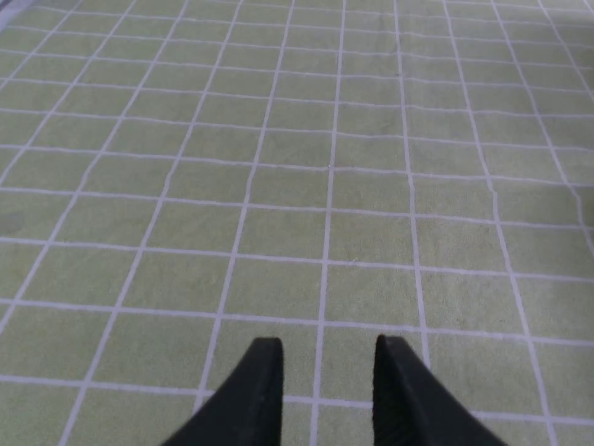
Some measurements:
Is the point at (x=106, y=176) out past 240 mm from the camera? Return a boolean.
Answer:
true
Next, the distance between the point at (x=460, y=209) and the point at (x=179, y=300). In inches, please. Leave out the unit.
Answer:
6.7
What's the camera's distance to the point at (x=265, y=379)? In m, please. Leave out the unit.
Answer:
0.094
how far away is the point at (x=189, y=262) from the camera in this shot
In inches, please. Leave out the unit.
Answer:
11.6
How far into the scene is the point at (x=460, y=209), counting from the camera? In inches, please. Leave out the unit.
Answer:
12.9
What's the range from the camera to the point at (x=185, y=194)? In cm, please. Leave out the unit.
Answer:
33.7
